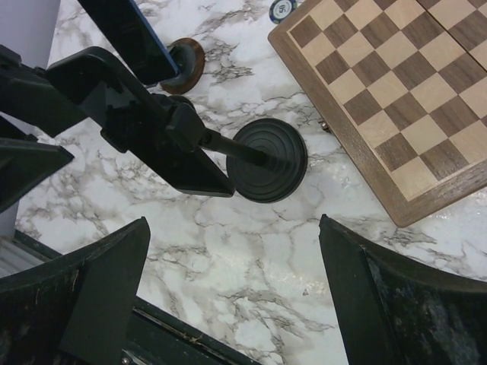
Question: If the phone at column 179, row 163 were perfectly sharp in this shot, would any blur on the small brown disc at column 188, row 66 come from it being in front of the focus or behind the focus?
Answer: behind the focus

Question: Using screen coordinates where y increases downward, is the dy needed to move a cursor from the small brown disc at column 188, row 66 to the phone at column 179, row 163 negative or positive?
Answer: positive

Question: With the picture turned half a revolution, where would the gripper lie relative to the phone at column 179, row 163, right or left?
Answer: left

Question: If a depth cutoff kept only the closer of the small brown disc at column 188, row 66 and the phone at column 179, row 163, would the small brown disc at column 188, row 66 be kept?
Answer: no

